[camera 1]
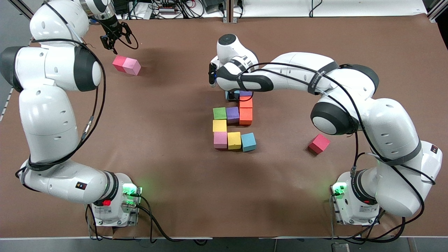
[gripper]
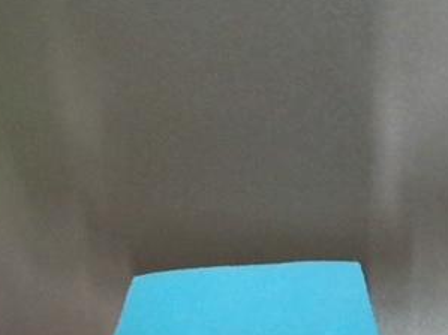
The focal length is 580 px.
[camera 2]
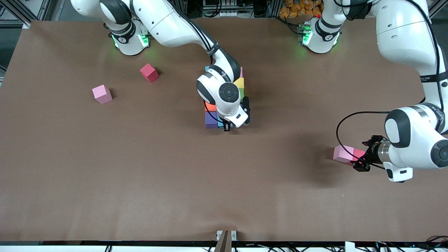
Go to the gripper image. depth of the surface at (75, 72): 17 cm
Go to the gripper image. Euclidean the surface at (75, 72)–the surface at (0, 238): 6 cm
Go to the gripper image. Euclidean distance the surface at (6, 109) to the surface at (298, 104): 9 cm
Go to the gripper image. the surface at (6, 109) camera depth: 18 cm
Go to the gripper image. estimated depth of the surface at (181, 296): 15 cm
